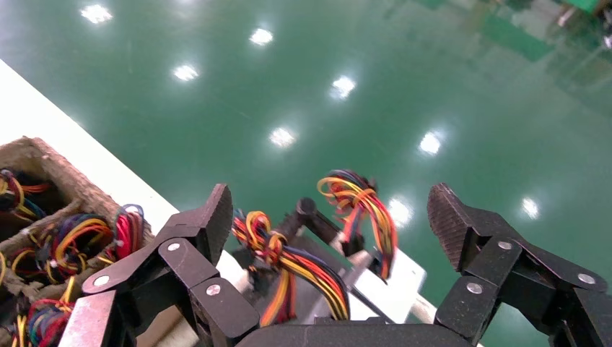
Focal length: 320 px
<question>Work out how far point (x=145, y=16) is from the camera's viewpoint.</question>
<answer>2.07 m</answer>
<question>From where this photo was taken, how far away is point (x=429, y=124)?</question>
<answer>2.17 m</answer>
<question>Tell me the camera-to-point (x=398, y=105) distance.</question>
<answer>2.22 m</answer>
